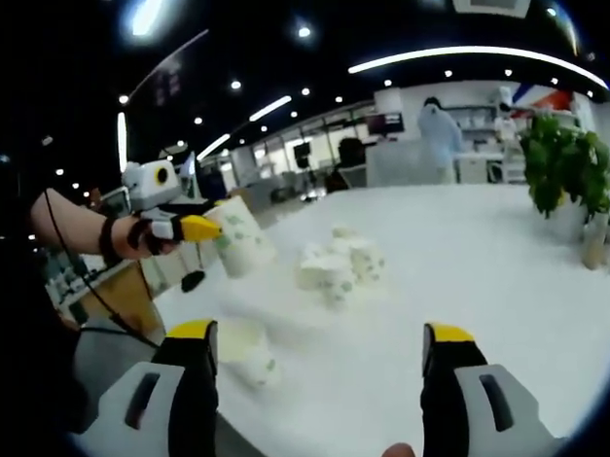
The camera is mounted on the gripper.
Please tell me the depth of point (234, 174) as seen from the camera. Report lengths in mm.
approx. 5432 mm
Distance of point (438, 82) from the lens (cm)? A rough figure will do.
approx. 307 cm
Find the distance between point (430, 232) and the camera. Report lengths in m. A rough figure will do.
approx. 0.48 m
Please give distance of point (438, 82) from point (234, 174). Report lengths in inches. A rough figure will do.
approx. 227 in
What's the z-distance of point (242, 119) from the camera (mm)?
approx. 4536 mm
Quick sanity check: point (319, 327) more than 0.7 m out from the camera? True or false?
false
